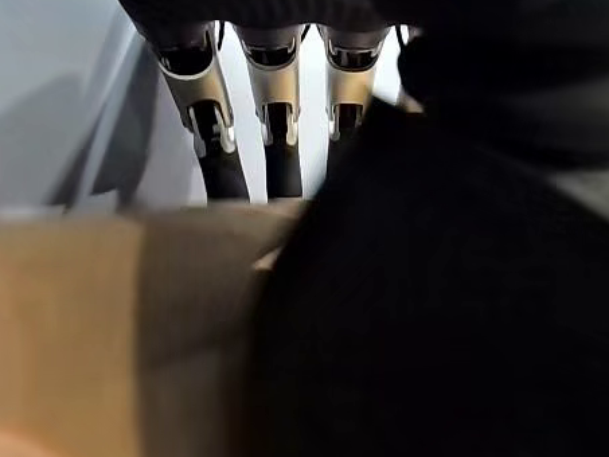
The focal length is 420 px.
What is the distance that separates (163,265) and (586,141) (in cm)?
8.5

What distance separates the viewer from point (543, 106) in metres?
0.060

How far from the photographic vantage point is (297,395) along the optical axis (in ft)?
0.228

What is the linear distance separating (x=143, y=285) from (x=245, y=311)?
0.025 metres

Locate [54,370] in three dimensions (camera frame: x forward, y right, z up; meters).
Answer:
(0.088, -0.052, -0.030)

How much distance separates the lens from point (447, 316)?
0.063 m

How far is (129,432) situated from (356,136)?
73 mm

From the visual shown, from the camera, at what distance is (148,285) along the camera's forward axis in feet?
0.310

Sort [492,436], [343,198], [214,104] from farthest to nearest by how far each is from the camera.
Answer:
1. [214,104]
2. [343,198]
3. [492,436]

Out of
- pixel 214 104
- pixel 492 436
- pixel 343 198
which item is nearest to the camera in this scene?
pixel 492 436

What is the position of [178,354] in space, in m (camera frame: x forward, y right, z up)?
(0.085, -0.025, -0.025)

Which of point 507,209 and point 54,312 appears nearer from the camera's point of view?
point 507,209

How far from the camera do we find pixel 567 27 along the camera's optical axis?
0.051 m

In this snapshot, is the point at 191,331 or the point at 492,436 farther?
the point at 191,331

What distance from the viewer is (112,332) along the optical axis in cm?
9.1

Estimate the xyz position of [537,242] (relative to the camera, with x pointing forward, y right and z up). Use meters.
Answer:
(0.065, 0.036, -0.002)

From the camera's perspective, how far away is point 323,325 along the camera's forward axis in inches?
2.81

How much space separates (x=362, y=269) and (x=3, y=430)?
3.01 inches

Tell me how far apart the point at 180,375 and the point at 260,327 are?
1.8 centimetres

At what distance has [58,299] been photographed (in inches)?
3.78

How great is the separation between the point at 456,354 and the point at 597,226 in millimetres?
29

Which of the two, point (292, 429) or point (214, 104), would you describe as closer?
point (292, 429)

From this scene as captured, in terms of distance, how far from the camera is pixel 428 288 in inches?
2.61
